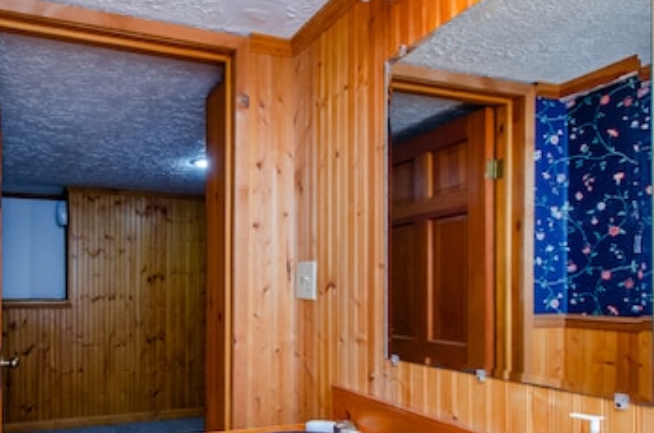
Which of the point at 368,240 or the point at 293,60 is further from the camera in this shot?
the point at 293,60

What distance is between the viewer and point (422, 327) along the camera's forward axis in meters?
1.37

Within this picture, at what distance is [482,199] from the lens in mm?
1286

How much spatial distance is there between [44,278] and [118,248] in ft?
2.34

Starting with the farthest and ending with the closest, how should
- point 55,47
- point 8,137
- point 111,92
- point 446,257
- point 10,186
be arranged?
point 10,186 > point 8,137 > point 111,92 > point 55,47 > point 446,257

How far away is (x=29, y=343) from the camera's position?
3846 millimetres

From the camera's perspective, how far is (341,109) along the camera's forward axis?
172 cm

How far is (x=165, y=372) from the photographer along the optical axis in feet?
14.6

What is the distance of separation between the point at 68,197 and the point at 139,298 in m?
1.10

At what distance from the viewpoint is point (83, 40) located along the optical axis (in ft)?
5.42

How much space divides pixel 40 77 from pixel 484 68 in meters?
1.69

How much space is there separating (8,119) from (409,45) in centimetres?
208

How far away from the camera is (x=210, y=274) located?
7.09 feet

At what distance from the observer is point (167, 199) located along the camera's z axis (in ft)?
15.2

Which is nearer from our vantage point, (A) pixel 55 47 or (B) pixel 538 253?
(B) pixel 538 253

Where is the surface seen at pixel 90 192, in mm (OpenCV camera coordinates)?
(-2069, -219, 4220)

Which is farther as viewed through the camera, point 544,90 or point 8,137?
point 8,137

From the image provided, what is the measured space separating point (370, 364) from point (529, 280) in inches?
21.0

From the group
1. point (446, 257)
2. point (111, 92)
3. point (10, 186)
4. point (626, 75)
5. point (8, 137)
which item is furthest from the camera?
point (10, 186)

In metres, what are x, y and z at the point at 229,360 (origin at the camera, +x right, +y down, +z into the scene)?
(-0.36, 0.53, 1.82)

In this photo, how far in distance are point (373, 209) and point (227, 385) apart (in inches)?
33.2

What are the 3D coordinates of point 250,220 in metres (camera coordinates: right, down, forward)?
(-0.29, 0.02, 1.88)

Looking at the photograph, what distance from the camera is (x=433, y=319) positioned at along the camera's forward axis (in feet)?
4.44
